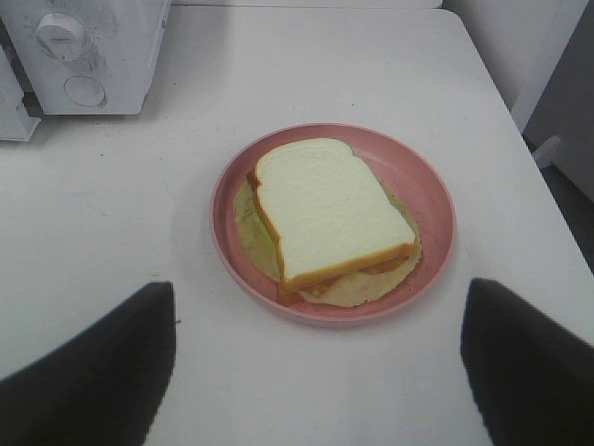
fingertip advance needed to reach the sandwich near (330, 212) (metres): 0.257
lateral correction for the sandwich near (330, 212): right
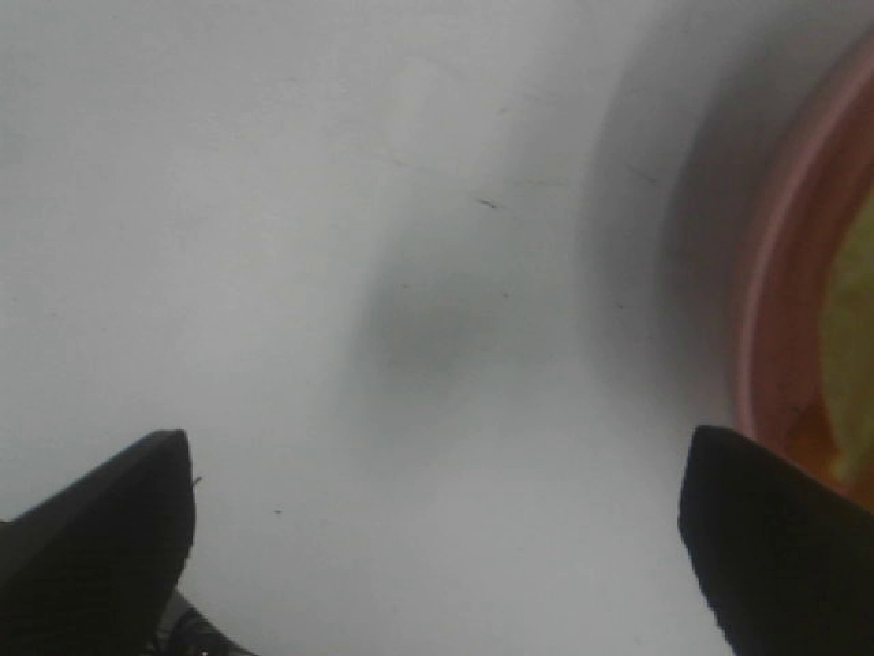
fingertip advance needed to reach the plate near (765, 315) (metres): 0.068
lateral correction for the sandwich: right
